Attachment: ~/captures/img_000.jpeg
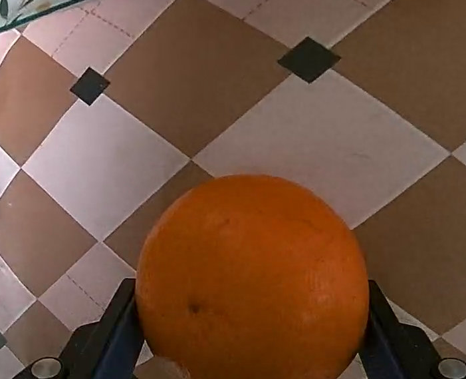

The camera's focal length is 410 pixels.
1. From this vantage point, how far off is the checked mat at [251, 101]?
Around 12.9 centimetres
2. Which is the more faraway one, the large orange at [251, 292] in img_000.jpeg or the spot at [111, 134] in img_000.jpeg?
The spot at [111, 134] in img_000.jpeg
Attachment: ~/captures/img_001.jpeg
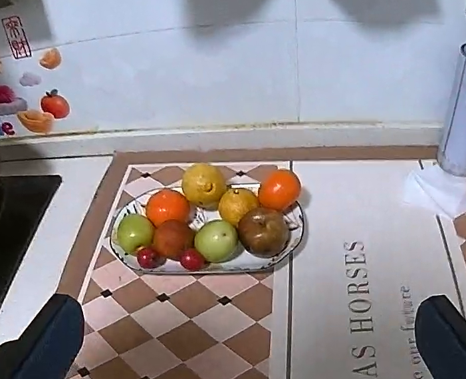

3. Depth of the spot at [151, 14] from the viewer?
Around 57.7 centimetres
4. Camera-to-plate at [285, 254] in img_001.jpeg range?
Around 52.0 centimetres
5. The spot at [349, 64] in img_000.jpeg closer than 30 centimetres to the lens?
Yes
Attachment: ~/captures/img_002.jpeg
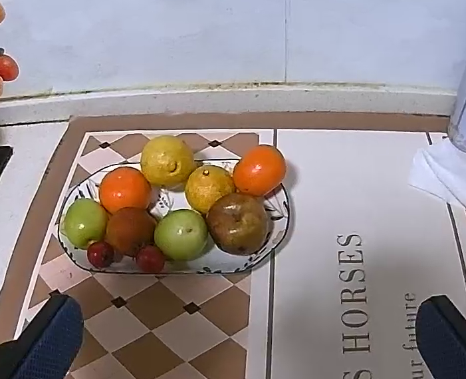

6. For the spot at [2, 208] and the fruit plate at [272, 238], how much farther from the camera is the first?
Around 9.0 centimetres
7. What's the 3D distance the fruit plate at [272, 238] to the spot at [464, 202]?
Around 25.4 centimetres
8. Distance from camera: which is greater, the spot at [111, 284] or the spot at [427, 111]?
The spot at [427, 111]
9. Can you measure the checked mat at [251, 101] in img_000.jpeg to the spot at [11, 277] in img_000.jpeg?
Around 14.2 centimetres
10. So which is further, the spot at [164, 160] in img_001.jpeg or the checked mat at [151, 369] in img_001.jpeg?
The spot at [164, 160] in img_001.jpeg
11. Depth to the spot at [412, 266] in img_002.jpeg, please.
Around 42.8 centimetres
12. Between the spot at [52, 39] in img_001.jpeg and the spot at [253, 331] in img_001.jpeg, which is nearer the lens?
The spot at [253, 331] in img_001.jpeg
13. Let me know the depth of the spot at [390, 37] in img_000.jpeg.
Around 11.3 centimetres
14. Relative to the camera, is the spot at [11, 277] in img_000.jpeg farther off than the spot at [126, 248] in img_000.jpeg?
Yes
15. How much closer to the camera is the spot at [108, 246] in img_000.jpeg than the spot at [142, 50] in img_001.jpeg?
46.8 centimetres
